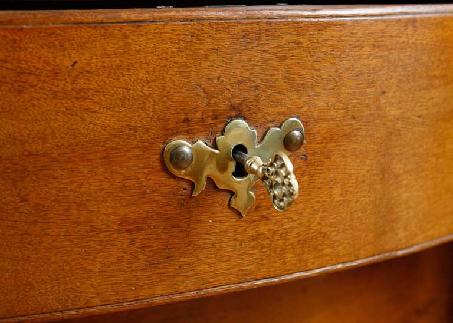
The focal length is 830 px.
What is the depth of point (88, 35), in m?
0.35
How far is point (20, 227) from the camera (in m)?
0.36
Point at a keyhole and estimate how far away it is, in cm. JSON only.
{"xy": [239, 165], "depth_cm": 39.9}
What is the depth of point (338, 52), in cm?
39.0
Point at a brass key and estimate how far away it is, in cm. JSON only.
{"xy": [273, 177], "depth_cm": 36.4}
